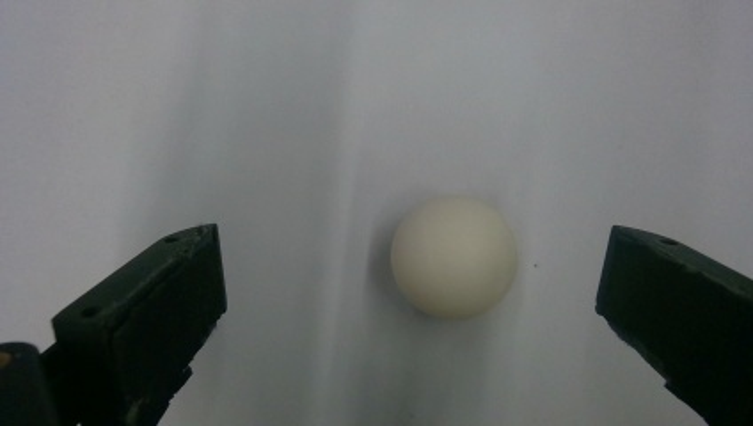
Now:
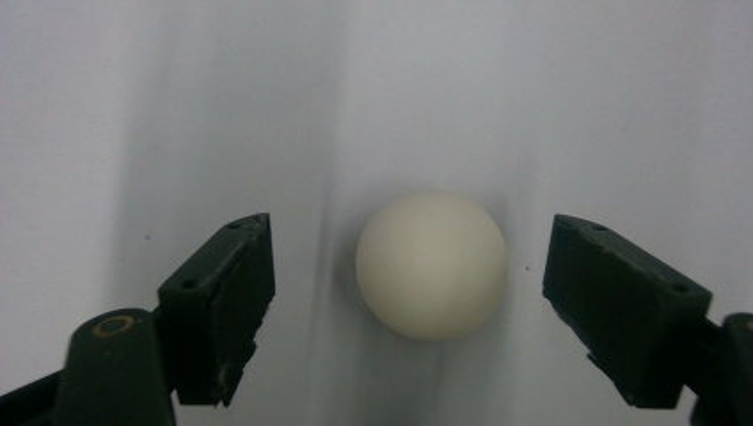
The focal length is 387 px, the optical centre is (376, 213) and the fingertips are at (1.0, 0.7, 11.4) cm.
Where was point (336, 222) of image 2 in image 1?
[364, 225]
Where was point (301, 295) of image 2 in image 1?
[329, 287]
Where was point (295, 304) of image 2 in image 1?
[322, 296]
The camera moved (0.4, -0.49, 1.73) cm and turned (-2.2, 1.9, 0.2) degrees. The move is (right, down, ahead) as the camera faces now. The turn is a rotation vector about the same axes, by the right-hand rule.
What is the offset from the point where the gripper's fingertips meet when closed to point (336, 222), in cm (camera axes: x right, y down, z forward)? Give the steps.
Same point in image 1: (364, 225)
Lens distortion: small
With the camera's turn undone = (364, 225) rotated by (2.2, -1.9, -0.2) degrees = (351, 210)
Disparity in x = 351 - 336 = 15 px
Pixels from centre = 351 - 376 = -25 px
Depth = (focal length × move right - pixels from centre × move ahead) / disparity = (387 × 0.4 - (-25) × 1.73) / 15 = (154.8 - (-43.25)) / 15 = 198.05 / 15 = 13.2 cm
Right of the camera = (x - centre x) × depth / focal length = (336 - 376) × 13.2 / 387 = -1.4 cm
Down from the camera = (y - centre y) × depth / focal length = (222 - 213) × 13.2 / 387 = 0.3 cm
From the fingertips = (right, down, depth) - fingertips = (-1.4, 0.3, 13.2) - (1.0, 0.7, 11.4) = (-2.4, -0.4, 1.8) cm
Between the fingers? no
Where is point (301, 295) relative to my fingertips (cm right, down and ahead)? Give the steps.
Same point in image 1: (329, 287)
Lens distortion: small
With the camera's turn undone = (329, 287) rotated by (2.2, -1.9, -0.2) degrees = (317, 272)
Disparity in y = 272 - 295 = -23 px
Pixels from centre = 272 - 213 = 59 px
Depth = (focal length × move down - pixels from centre × move ahead) / disparity = (387 × (-0.49) - 59 × 1.73) / (-23) = (-189.63 - 102.07) / (-23) = -291.7 / (-23) = 12.7 cm
Right of the camera = (x - centre x) × depth / focal length = (301 - 376) × 12.7 / 387 = -2.5 cm
Down from the camera = (y - centre y) × depth / focal length = (295 - 213) × 12.7 / 387 = 2.7 cm
From the fingertips = (right, down, depth) - fingertips = (-2.5, 2.7, 12.7) - (1.0, 0.7, 11.4) = (-3.5, 2.0, 1.3) cm
Between the fingers? no
